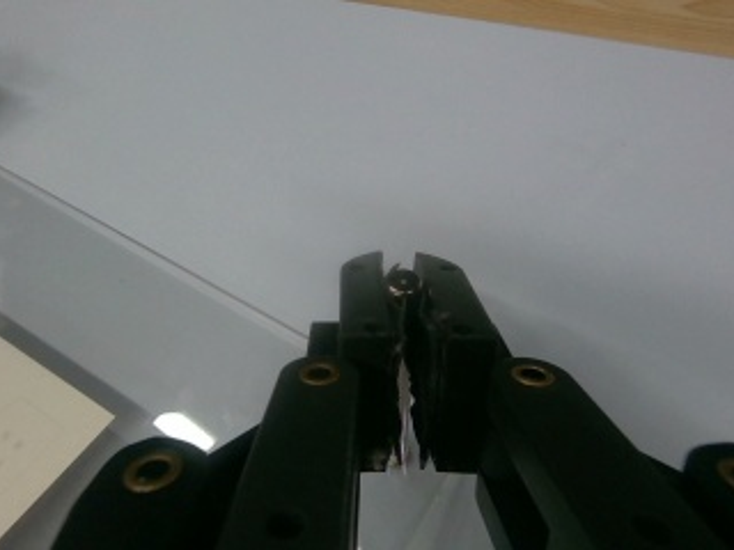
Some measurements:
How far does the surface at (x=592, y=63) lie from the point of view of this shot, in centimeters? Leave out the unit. 20.4
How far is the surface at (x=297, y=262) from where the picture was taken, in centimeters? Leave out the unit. 17.8
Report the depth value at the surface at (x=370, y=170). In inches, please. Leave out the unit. 7.7
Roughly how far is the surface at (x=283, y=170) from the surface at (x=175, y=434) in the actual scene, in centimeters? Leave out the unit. 11.0
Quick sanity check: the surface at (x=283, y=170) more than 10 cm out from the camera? Yes.
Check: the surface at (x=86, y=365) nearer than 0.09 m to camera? No.
